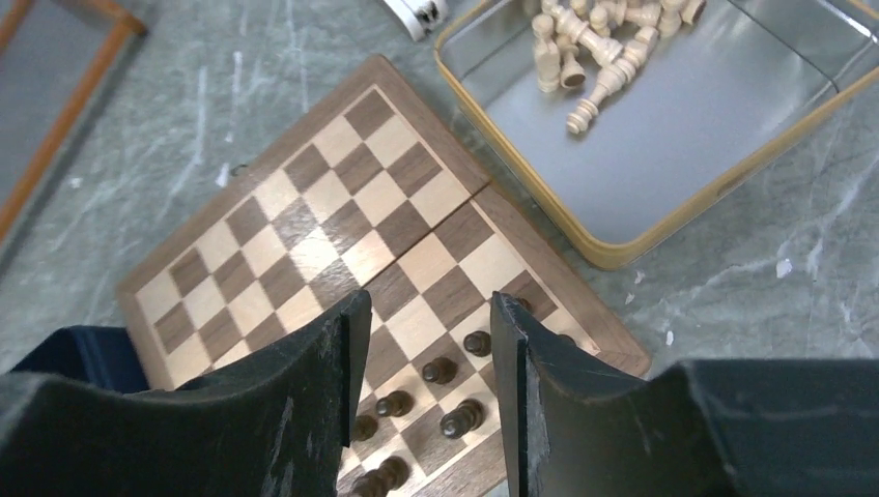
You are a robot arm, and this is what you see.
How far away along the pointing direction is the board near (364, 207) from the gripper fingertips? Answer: ~14.1 cm.
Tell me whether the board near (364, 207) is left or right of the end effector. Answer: Left.
